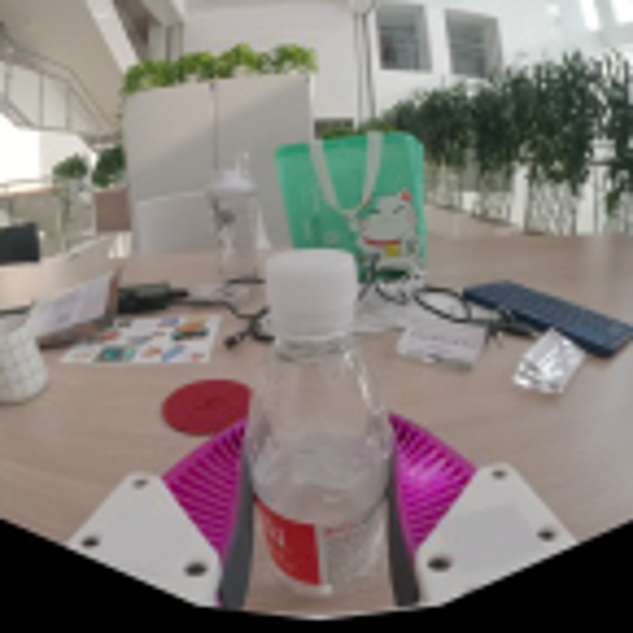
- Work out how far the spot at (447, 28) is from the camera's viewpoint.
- 4.944m.
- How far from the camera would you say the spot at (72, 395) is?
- 0.340m.
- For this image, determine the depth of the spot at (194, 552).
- 0.070m.
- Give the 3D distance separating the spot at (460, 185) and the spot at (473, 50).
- 3.757m.
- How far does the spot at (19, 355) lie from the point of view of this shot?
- 0.304m.
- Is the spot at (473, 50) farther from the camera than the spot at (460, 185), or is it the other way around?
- The spot at (473, 50).
